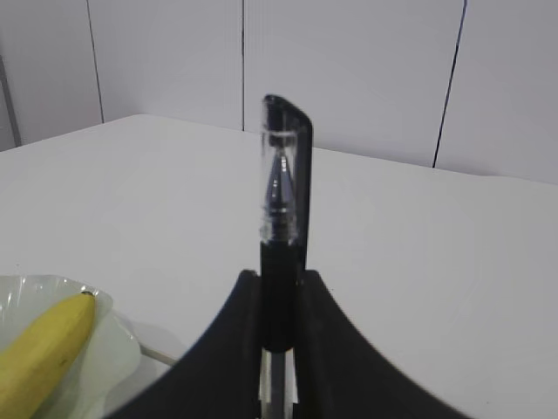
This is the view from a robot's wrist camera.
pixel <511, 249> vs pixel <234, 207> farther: pixel <234, 207>
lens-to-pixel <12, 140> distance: 131.9 centimetres
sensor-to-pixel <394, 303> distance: 41.0 centimetres
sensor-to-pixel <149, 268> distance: 45.4 centimetres
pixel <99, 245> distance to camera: 49.3 centimetres
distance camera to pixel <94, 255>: 47.5 centimetres
